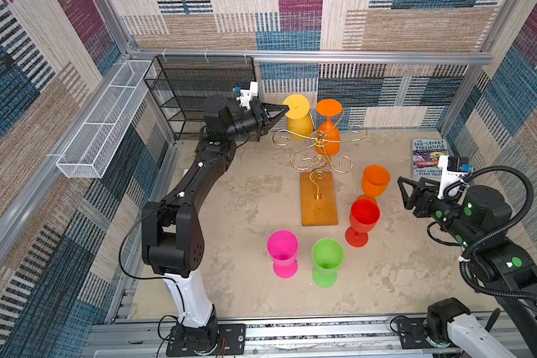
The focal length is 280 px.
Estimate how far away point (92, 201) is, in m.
0.791
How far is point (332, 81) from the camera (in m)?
1.092
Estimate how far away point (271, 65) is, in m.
1.029
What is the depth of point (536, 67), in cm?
78.0
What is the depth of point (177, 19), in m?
0.881
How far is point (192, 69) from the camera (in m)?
1.031
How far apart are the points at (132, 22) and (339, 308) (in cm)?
106.5
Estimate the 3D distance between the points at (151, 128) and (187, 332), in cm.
77.4
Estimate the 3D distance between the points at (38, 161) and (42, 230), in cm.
15.4
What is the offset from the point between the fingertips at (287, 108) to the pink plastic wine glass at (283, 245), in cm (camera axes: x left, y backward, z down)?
1.5, -2.9, 38.7
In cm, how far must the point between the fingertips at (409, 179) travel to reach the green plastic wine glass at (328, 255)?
31.5
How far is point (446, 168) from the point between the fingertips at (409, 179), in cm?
11.5
